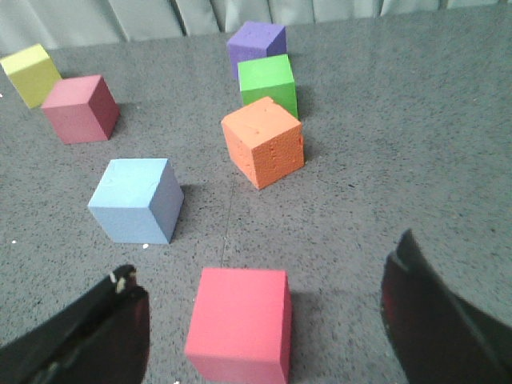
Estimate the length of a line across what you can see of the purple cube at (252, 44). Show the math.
Actual span: about 7.9 cm
Opposite edges: (230, 56), (284, 28)
Span in the image = sqrt((284 - 230)^2 + (56 - 28)^2) = 61 px
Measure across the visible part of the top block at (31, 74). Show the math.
Actual span: about 6.2 cm
Opposite edges: (14, 86), (52, 61)
Span in the image = sqrt((52 - 14)^2 + (86 - 61)^2) = 45 px
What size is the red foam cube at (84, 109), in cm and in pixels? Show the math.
Actual span: about 8.8 cm
Opposite edges: (45, 114), (117, 105)
Span in the image = sqrt((117 - 45)^2 + (114 - 105)^2) = 73 px
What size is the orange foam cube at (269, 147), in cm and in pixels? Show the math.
Actual span: about 8.4 cm
Opposite edges: (248, 104), (283, 176)
Span in the image = sqrt((283 - 248)^2 + (176 - 104)^2) = 80 px
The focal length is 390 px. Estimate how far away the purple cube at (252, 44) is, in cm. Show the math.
Distance from the camera = focal length * actual span / span in the image = 390 * 7.9 / 61 = 50.5 cm
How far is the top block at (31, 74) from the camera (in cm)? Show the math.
Distance from the camera = focal length * actual span / span in the image = 390 * 6.2 / 45 = 53.7 cm
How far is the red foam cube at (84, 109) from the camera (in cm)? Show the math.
Distance from the camera = focal length * actual span / span in the image = 390 * 8.8 / 73 = 47.0 cm
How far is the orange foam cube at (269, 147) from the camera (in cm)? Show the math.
Distance from the camera = focal length * actual span / span in the image = 390 * 8.4 / 80 = 41.0 cm
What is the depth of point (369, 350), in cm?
29.4
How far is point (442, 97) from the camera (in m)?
0.472
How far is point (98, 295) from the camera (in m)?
0.094
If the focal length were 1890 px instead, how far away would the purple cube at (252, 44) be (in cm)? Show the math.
Distance from the camera = focal length * actual span / span in the image = 1890 * 7.9 / 61 = 244.8 cm
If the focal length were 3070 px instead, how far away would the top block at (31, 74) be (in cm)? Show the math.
Distance from the camera = focal length * actual span / span in the image = 3070 * 6.2 / 45 = 423.0 cm
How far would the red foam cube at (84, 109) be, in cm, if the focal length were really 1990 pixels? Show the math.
Distance from the camera = focal length * actual span / span in the image = 1990 * 8.8 / 73 = 239.9 cm
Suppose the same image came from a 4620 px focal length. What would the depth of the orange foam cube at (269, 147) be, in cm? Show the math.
Distance from the camera = focal length * actual span / span in the image = 4620 * 8.4 / 80 = 485.1 cm
